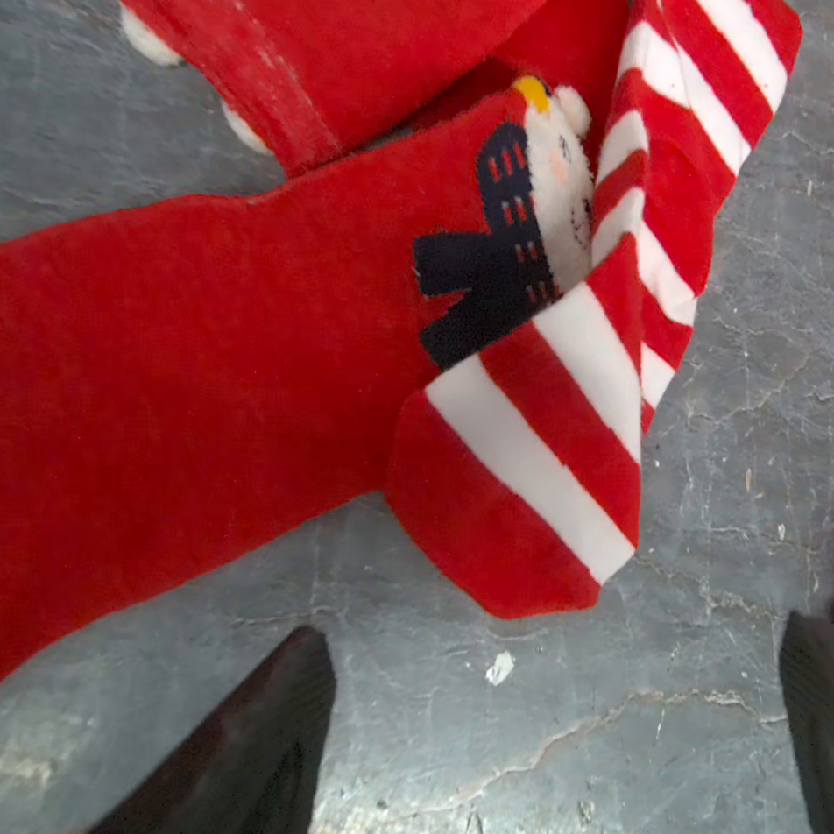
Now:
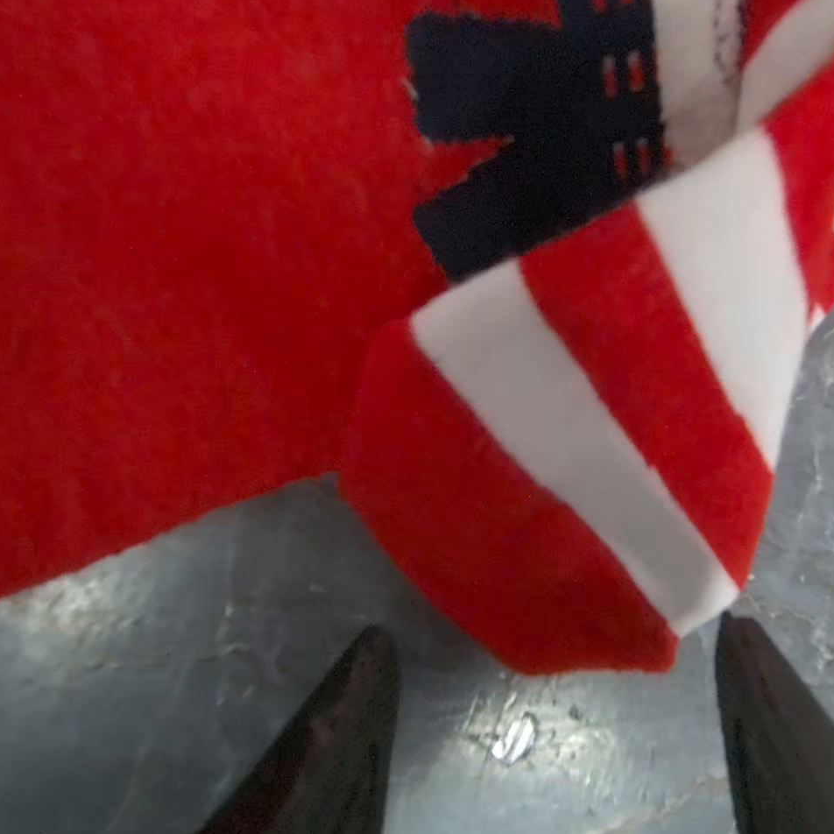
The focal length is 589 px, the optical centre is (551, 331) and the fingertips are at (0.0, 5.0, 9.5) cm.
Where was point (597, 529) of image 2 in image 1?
[538, 510]
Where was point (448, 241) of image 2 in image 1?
[440, 347]
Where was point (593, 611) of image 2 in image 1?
[542, 569]
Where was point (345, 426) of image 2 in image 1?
[387, 456]
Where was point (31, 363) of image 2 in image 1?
[212, 437]
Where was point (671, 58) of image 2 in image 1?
[550, 241]
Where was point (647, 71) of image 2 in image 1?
[539, 249]
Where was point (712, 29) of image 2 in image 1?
[571, 224]
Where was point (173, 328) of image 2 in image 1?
[288, 411]
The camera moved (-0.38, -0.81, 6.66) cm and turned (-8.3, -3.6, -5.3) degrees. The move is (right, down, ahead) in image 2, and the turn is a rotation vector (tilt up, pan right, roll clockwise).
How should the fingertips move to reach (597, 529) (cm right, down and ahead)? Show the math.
Match in image 1: (538, 510)
Lens distortion: small
With the camera's turn undone = (538, 510) rotated by (8.3, 3.6, 5.3) degrees = (563, 420)
Shift in y = 420 - 529 = -109 px
Pixels from centre = 420 - 331 = 89 px
Depth = (focal length × move down - pixels from centre × move ahead) / shift = (589 × (-0.81) - 89 × 6.66) / (-109) = (-477.09 - 592.74) / (-109) = -1069.83 / (-109) = 9.8 cm
Right of the camera ≈ 0.8 cm
Down from the camera ≈ 3.1 cm
Offset = (right, down, depth) - fingertips = (0.8, 3.1, 9.8) - (0.0, 5.0, 9.5) = (0.8, -1.9, 0.3) cm
Is that point where the fingertips would close? maybe
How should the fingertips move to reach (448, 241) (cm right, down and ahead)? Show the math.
Match in image 1: (440, 347)
Lens distortion: small
With the camera's turn undone = (440, 347) rotated by (8.3, 3.6, 5.3) degrees = (480, 253)
Shift in x = 480 - 448 = 32 px
Pixels from centre = 480 - 551 = -71 px
Depth = (focal length × move right - pixels from centre × move ahead) / shift = (589 × (-0.38) - (-71) × 6.66) / 32 = (-223.82 - (-472.86)) / 32 = 249.04 / 32 = 7.8 cm
Right of the camera = (x - centre x) × depth / focal length = (448 - 551) × 7.8 / 589 = -1.4 cm
Down from the camera = (y - centre y) × depth / focal length = (241 - 331) × 7.8 / 589 = -1.2 cm
Offset = (right, down, depth) - fingertips = (-1.4, -1.2, 7.8) - (0.0, 5.0, 9.5) = (-1.4, -6.2, -1.7) cm
Is that point where the fingertips would close? no
